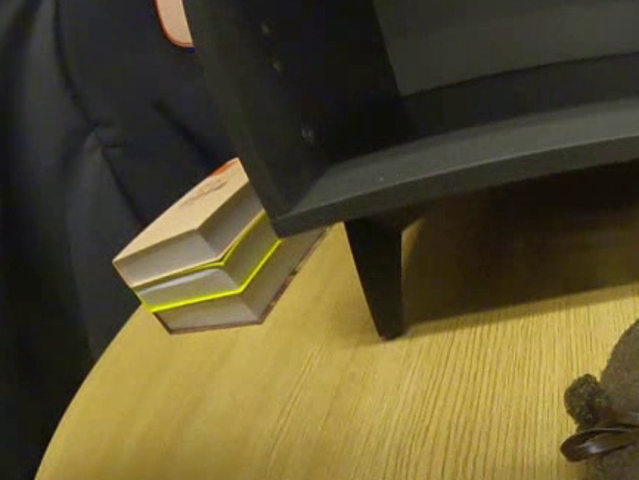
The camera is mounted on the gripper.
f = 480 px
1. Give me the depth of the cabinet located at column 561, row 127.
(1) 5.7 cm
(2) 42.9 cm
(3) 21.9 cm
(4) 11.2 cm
(3)
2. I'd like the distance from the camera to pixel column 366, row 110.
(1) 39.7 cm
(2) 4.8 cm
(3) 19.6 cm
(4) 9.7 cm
(1)
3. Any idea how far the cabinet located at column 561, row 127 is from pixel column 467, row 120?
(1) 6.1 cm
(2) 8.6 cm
(2)
